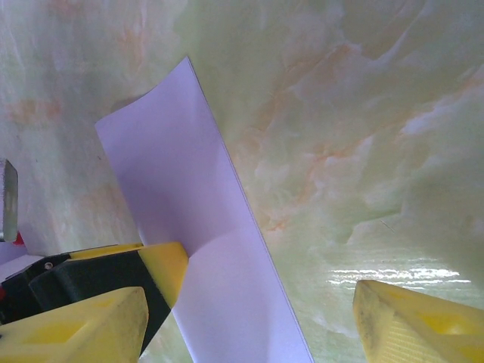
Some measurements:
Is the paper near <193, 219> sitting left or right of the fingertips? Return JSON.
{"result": "left"}

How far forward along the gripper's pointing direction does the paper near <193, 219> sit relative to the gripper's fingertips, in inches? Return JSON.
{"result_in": 3.5}

